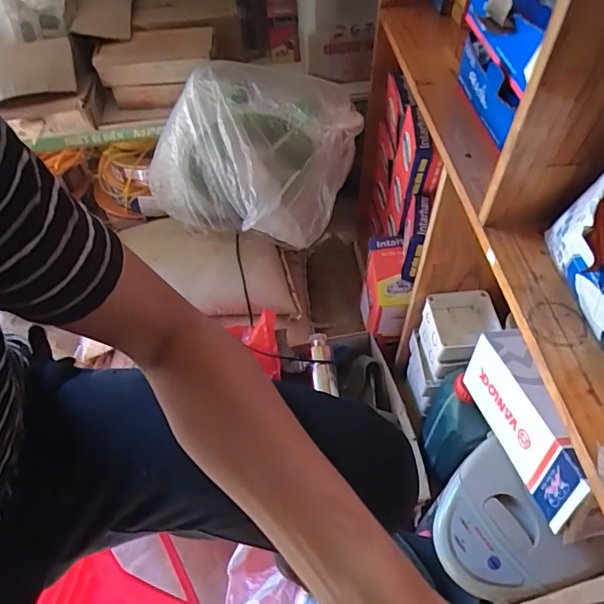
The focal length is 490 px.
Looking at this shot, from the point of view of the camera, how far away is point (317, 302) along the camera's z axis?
1378 millimetres

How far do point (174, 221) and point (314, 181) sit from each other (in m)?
0.38

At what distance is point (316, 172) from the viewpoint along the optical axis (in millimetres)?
1030

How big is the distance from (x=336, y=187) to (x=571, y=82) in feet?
2.19

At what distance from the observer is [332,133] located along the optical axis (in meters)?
1.00

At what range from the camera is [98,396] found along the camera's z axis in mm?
460

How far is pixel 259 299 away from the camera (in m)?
1.14

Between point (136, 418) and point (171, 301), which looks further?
point (136, 418)

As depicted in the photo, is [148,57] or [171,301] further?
[148,57]

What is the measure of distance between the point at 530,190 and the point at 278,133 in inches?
23.73

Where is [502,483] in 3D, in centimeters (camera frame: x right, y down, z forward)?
(25.3, 22.8, 61.4)

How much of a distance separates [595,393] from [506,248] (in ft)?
0.58

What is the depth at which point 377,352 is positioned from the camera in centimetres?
104.5

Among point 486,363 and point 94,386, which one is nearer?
point 94,386

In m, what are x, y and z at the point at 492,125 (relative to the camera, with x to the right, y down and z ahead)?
(0.248, -0.230, 0.635)

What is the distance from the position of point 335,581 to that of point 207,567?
82.1cm

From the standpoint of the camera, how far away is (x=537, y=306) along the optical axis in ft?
1.60

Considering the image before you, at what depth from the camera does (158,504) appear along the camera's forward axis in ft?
1.29

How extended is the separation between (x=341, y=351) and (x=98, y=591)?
2.212 ft

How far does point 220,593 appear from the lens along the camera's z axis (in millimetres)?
927

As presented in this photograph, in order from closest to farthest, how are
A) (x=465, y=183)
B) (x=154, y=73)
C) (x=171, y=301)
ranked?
(x=171, y=301)
(x=465, y=183)
(x=154, y=73)

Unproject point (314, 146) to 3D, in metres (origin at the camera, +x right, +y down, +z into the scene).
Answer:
(0.026, -0.328, 1.029)

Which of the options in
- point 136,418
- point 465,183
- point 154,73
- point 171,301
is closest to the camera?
point 171,301
